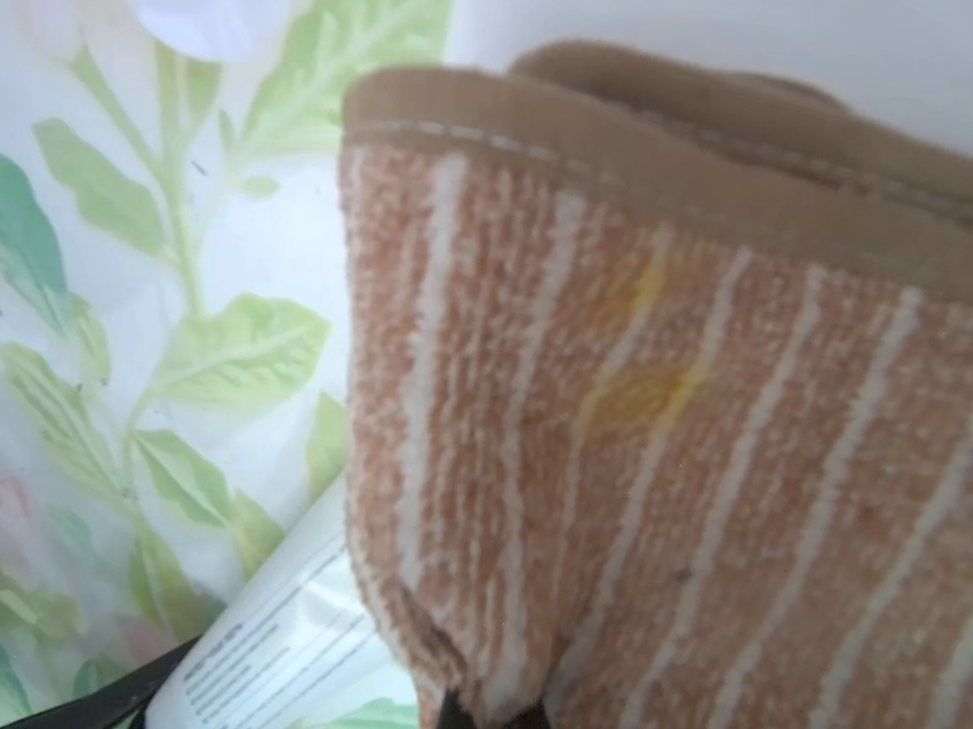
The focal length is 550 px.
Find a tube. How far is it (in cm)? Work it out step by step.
Location: (289, 645)
Edges: (221, 614), (322, 699)
Apparent size = sqrt((322 - 221)**2 + (699 - 614)**2) = 132 px
Actual size ~ 3.3 cm
Distance from the camera = focal length * actual size / apparent size = 550 * 3.3 / 132 = 13.8 cm
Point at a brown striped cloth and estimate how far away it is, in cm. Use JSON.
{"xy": [759, 513], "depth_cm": 8.3}
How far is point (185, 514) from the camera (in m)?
0.166
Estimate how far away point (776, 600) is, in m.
0.084
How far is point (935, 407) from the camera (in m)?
0.074
